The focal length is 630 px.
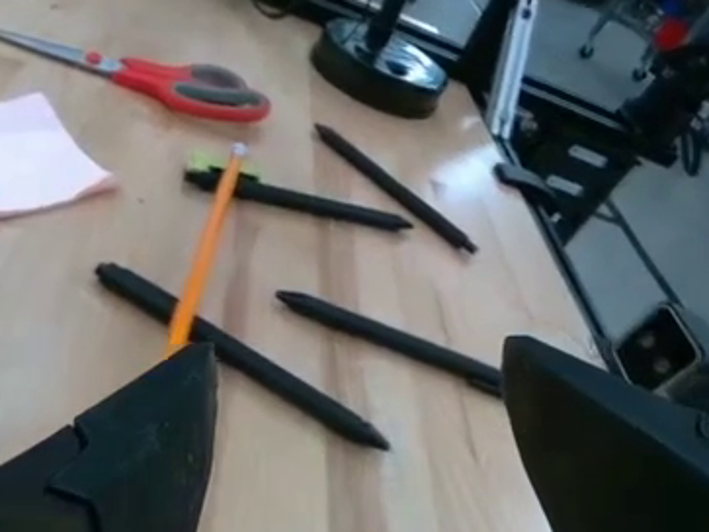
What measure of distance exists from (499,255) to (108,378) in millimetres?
279

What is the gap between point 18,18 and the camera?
39.4 centimetres

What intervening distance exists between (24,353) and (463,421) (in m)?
0.189

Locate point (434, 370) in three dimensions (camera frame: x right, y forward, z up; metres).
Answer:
(0.038, 0.313, -0.051)

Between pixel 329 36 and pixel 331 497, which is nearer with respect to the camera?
pixel 331 497

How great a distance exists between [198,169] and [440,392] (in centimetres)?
17.3

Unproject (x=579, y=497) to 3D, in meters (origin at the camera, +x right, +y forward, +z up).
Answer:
(0.029, 0.087, -0.030)

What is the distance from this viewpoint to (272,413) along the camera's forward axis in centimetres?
25.0

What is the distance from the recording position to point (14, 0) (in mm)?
409

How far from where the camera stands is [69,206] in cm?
28.5

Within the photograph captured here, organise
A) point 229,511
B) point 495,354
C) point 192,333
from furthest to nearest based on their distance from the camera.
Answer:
point 495,354, point 192,333, point 229,511

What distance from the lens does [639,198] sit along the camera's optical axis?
3220 mm

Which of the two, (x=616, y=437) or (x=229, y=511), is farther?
(x=229, y=511)

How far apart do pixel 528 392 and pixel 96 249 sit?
225 millimetres

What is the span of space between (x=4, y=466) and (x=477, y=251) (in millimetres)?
380

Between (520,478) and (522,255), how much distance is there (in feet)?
0.638

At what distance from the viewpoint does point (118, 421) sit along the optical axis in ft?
0.241

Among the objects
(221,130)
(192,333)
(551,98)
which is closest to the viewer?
(192,333)

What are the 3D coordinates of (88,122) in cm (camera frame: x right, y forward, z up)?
(-15.0, 34.2, 8.1)

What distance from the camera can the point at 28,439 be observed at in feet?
0.649

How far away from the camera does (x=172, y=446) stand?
0.079 metres

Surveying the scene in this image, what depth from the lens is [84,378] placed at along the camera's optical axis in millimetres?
223

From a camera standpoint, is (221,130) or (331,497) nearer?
(331,497)
